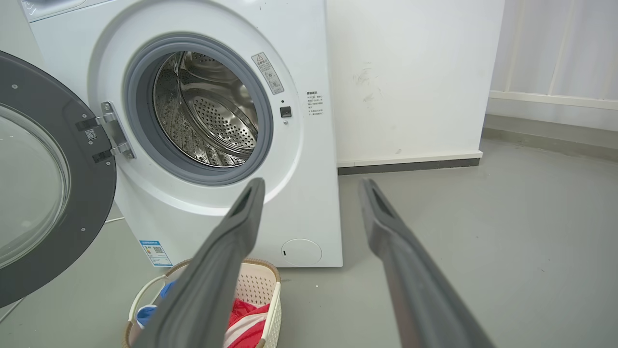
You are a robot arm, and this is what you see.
Input: Please give distance of point (x=443, y=169) from the washing machine door near (x=44, y=183).
Output: 1368 millimetres
Input: Check: the washing machine door near (x=44, y=183) nearer than 800 millimetres to camera? Answer yes or no.
Output: yes
Input: Please tell me the depth of point (x=392, y=128) as seen from the camera.
Output: 1089 millimetres
Input: Can you tell if point (x=490, y=284) is more than 300 millimetres away from the camera? Answer yes or no.
Output: yes
